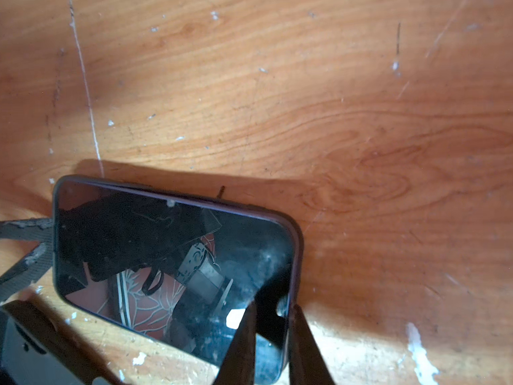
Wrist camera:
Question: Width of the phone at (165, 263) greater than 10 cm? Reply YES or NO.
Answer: NO

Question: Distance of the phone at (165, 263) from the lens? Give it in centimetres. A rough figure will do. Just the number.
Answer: 11

